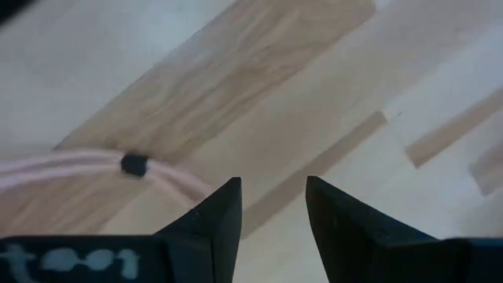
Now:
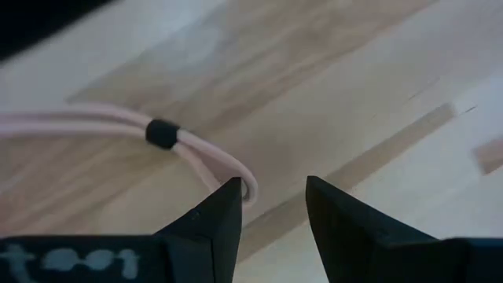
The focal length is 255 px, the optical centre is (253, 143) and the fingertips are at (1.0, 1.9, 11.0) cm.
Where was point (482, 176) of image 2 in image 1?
[414, 168]
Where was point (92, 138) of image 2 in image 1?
[77, 178]
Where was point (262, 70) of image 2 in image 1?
[212, 103]
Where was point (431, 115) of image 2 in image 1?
[364, 124]
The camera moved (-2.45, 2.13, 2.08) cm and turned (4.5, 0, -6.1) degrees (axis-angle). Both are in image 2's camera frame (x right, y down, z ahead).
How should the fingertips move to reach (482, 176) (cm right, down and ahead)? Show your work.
In image 1: (414, 168)
Lens distortion: small
Corrected for the turn = (414, 168) rotated by (-4.5, 0, 6.1) degrees = (411, 206)
Parallax in x = 411 - 482 = -71 px
Pixels from centre = 411 - 253 = 158 px
Depth = (focal length × move right - pixels from centre × move ahead) / parallax = (255 × (-2.45) - 158 × 2.08) / (-71) = (-624.75 - 328.64) / (-71) = -953.39 / (-71) = 13.4 cm
Right of the camera ≈ 12.2 cm
Down from the camera ≈ 1.7 cm
Offset = (right, down, depth) - fingertips = (12.2, 1.7, 13.4) - (1.0, 1.9, 11.0) = (11.2, -0.2, 2.4) cm
Would closing now pinch that exact spot? no
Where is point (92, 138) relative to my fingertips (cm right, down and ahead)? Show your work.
In image 1: (77, 178)
Lens distortion: small
Corrected for the turn = (77, 178) rotated by (-4.5, 0, 6.1) degrees = (71, 179)
Parallax in y = 179 - 138 = 41 px
Pixels from centre = 179 - 143 = 36 px
Depth = (focal length × move down - pixels from centre × move ahead) / parallax = (255 × 2.13 - 36 × 2.08) / 41 = (543.15 - 74.88) / 41 = 468.27 / 41 = 11.4 cm
Right of the camera = (x - centre x) × depth / focal length = (92 - 253) × 11.4 / 255 = -7.2 cm
Down from the camera = (y - centre y) × depth / focal length = (138 - 143) × 11.4 / 255 = -0.2 cm
Offset = (right, down, depth) - fingertips = (-7.2, -0.2, 11.4) - (1.0, 1.9, 11.0) = (-8.2, -2.1, 0.4) cm
Would closing now pinch that exact spot? no
